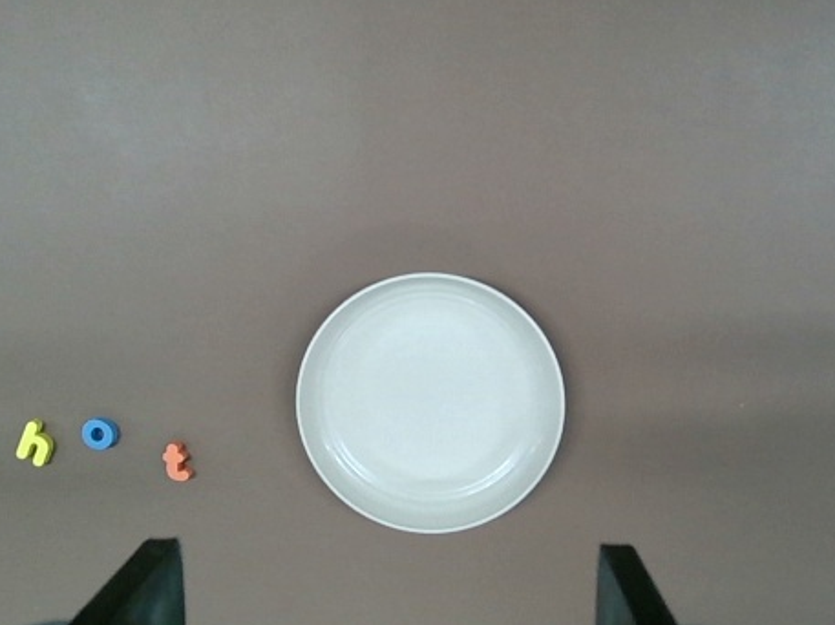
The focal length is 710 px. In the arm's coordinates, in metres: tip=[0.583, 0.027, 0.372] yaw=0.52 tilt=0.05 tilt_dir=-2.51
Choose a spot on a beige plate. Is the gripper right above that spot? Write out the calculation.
Beige plate: at (432, 404)
Where the gripper would land: (450, 322)
Gap right in the image ≈ -0.015 m
Gap up in the image ≈ -0.064 m
Image right, in the arm's axes = (cos(yaw), sin(yaw)) = (cos(0.52), sin(0.52)) = (0.868, 0.497)
Image up, in the arm's axes = (-sin(yaw), cos(yaw)) = (-0.497, 0.868)
Move = gap right × image right + gap up × image up = -0.015 × (0.868, 0.497) + (-0.064) × (-0.497, 0.868) = (0.019, -0.063) m
New position = tip + move = (0.583, 0.027) + (0.019, -0.063) = (0.602, -0.036) m
Length of the move = √(0.019² + (-0.063)²) = 0.066 m
Lined up (within 0.02 m)? 0.066 ≥ 0.02, so no
